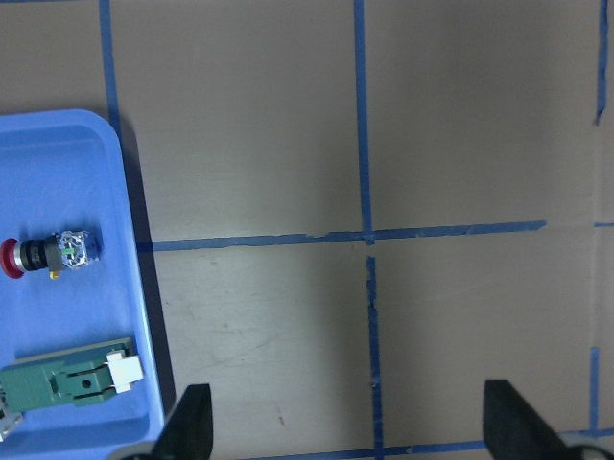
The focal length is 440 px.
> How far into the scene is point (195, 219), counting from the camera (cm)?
Point (195, 219) sits about 43.9 cm away.
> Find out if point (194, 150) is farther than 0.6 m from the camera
no
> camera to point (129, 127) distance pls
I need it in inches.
The camera is 16.7 in from point (129, 127).
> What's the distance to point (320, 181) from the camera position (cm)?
Its depth is about 44.0 cm.
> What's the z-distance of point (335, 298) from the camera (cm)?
Around 45.7 cm.
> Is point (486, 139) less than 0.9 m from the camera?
yes
